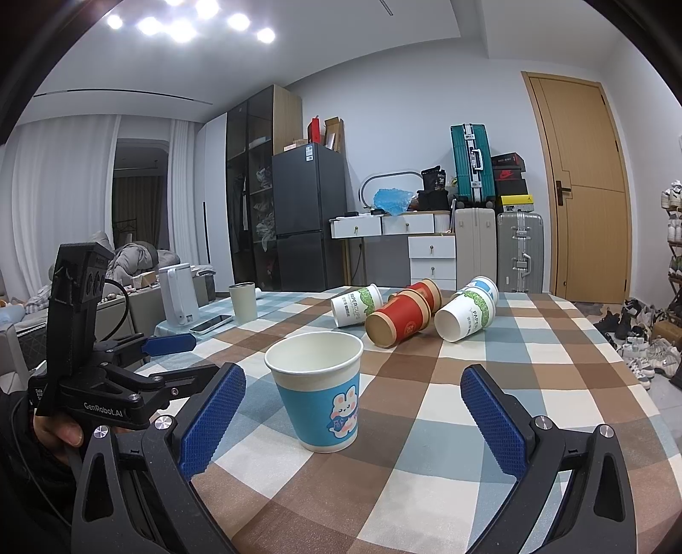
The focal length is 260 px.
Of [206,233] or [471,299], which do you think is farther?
[206,233]

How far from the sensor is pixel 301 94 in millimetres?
2399

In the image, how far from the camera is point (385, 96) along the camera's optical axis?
6.667 feet

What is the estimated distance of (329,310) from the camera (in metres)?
0.594

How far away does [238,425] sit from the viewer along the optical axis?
0.705ft

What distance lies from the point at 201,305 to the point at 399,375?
1170 millimetres

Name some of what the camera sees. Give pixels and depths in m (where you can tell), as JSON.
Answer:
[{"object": "wooden door", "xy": [580, 188]}, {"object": "dark fridge", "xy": [308, 217], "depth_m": 2.148}]

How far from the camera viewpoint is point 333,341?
0.697 ft

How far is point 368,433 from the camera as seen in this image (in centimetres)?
20.3

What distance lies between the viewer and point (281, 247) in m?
2.335

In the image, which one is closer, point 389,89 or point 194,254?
point 389,89

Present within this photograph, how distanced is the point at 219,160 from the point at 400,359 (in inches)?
127.78

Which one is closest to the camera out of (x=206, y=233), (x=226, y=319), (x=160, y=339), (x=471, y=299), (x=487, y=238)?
(x=160, y=339)

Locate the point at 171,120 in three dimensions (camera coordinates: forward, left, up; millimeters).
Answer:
(2237, 2403, 2312)

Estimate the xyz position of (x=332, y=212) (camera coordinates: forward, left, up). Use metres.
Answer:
(2.273, 0.183, 0.738)

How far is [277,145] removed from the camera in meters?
2.246

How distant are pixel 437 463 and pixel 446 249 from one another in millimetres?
1765

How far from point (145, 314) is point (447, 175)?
2371mm
